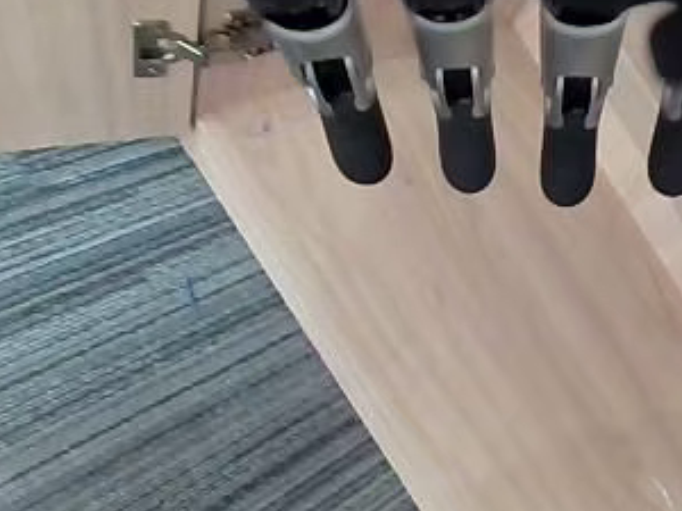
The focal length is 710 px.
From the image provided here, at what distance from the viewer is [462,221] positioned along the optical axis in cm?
59.5

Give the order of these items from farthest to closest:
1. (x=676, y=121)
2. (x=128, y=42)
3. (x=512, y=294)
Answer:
1. (x=512, y=294)
2. (x=128, y=42)
3. (x=676, y=121)

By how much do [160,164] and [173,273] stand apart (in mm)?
93

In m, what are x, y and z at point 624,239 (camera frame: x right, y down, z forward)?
(0.257, -0.017, 0.621)

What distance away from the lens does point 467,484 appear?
51.9 cm

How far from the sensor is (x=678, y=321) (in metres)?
0.60

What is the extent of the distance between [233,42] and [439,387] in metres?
0.28

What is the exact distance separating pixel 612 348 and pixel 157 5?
0.41 metres

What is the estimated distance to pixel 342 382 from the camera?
0.55 metres

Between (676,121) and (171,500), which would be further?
(171,500)

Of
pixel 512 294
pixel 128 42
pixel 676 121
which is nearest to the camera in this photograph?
pixel 676 121

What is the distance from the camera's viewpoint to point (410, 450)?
0.53 m

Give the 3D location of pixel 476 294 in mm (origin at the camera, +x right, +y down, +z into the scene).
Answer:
(110, 31, 572)

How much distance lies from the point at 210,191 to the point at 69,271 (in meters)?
0.12

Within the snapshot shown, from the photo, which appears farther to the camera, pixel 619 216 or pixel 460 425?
pixel 619 216

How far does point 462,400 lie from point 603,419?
0.12 metres

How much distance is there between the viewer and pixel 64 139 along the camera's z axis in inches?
22.57

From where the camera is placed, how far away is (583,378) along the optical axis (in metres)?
0.56

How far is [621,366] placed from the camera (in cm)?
57.0

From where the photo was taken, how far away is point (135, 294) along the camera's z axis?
23.14 inches

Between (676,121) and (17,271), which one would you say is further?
(17,271)

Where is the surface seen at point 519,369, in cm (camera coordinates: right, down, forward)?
(14.3, 9.1, 55.4)

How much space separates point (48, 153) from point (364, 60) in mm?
525
